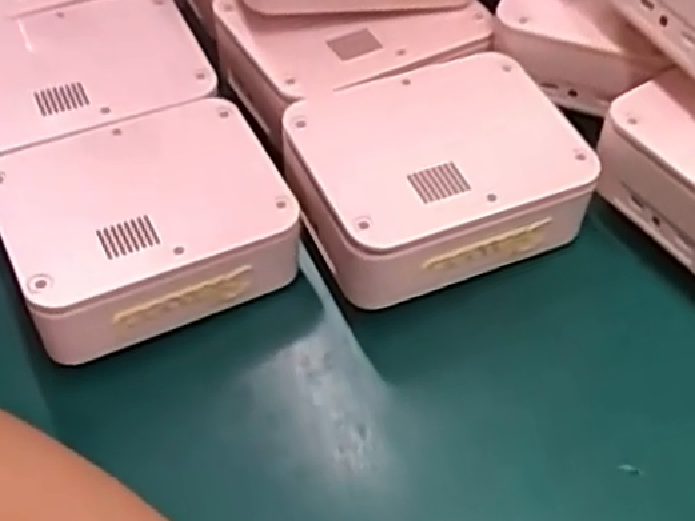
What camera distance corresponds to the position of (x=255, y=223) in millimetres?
431

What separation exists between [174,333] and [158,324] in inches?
0.46

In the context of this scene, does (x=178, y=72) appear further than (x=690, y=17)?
Yes

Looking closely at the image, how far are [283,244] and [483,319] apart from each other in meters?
0.106

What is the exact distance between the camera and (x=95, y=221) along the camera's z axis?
42.9cm

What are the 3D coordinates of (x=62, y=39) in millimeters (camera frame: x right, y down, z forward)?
(-152, -118, 513)

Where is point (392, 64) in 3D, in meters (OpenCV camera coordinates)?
(0.023, -0.099, 0.484)

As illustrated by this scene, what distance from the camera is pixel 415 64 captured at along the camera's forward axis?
18.82 inches

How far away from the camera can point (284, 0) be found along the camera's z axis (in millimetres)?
474

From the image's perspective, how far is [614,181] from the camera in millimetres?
441

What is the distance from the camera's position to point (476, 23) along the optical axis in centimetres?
49.9

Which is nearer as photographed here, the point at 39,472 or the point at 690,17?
the point at 39,472

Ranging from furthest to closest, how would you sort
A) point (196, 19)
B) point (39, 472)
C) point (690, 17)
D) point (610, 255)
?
point (196, 19), point (610, 255), point (690, 17), point (39, 472)

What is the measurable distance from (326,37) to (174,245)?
0.465ft

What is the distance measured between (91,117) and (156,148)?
4.1 centimetres

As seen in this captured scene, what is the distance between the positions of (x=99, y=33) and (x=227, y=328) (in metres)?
0.173

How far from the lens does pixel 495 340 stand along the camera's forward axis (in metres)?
0.465

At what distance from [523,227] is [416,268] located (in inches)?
2.14

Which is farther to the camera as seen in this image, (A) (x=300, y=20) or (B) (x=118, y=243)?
(A) (x=300, y=20)

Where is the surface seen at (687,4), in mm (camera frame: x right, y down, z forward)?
(147, -111, 414)

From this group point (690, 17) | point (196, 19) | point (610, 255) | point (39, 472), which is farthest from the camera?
point (196, 19)

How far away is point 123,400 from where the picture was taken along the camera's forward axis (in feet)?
1.494

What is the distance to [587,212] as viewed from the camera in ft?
1.497
